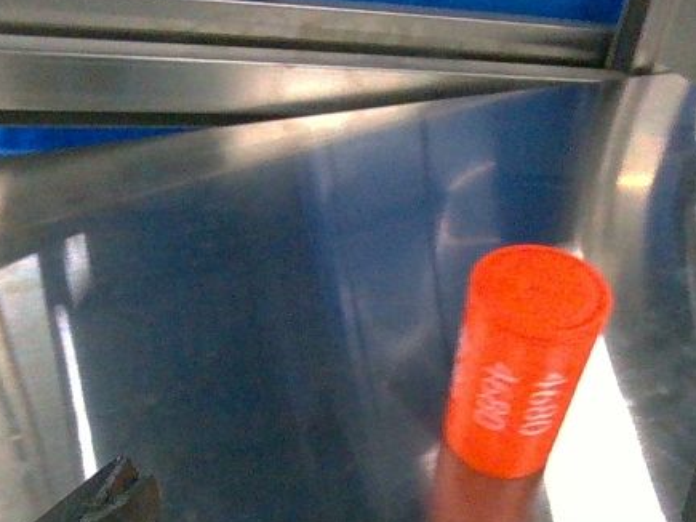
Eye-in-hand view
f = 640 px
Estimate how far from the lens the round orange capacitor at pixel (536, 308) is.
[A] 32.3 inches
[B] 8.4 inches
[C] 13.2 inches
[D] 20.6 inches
[B]
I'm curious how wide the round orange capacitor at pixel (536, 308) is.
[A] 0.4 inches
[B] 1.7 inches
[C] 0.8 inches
[B]
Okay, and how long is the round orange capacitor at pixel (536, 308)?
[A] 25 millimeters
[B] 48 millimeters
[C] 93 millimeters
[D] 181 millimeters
[C]
